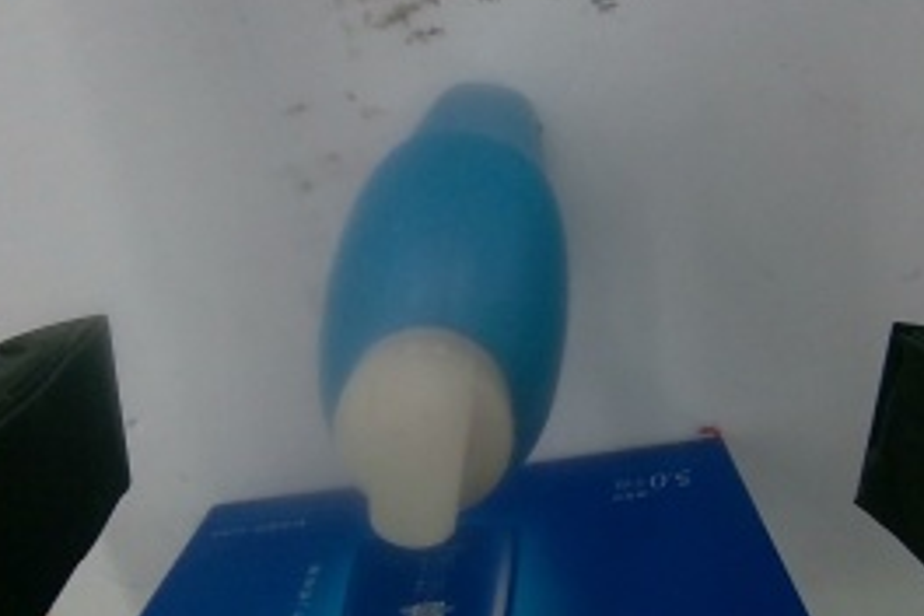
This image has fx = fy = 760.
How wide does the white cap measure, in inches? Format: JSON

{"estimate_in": 1.2}

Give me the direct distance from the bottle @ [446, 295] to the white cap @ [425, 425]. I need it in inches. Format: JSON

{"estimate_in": 1.1}

